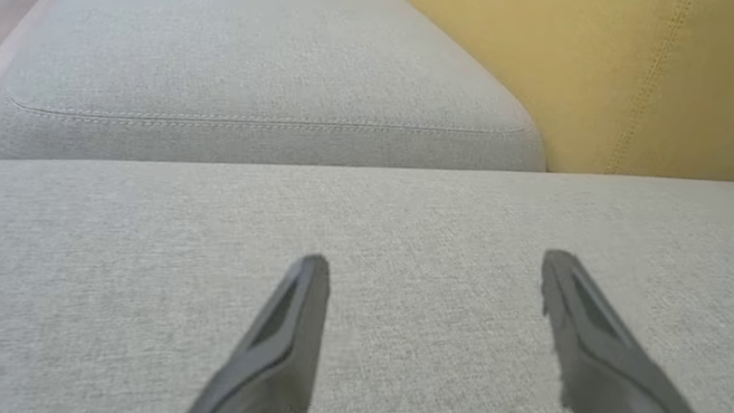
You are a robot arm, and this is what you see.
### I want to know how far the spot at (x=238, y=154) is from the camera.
Roughly 501 mm

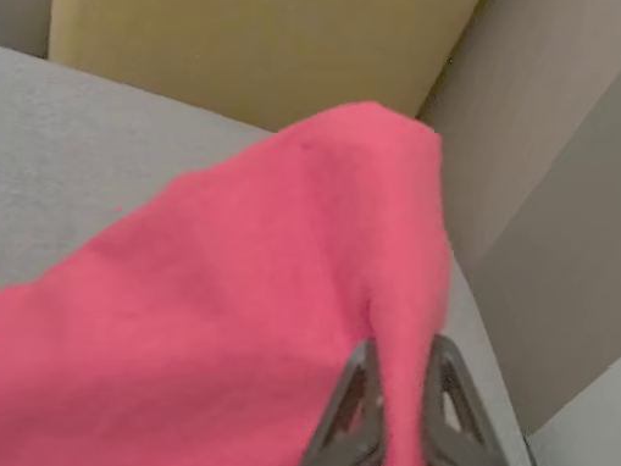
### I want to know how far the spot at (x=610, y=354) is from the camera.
Roughly 583 mm

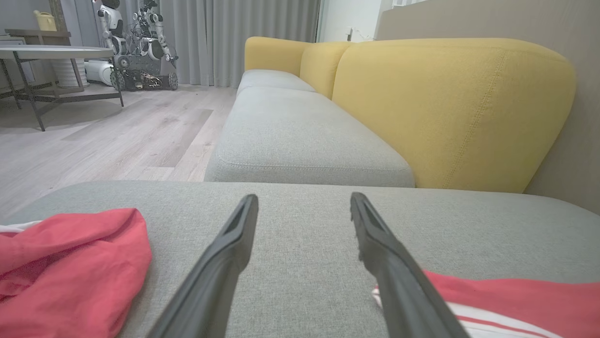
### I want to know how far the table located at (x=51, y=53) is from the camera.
Roughly 1322 mm

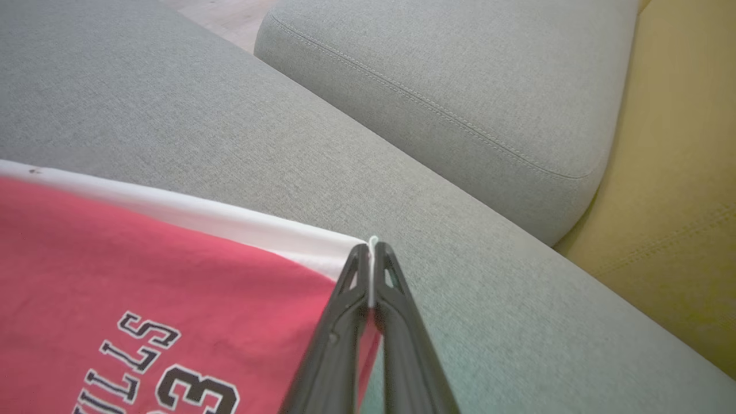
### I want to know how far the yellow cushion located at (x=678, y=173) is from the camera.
Roughly 266 mm

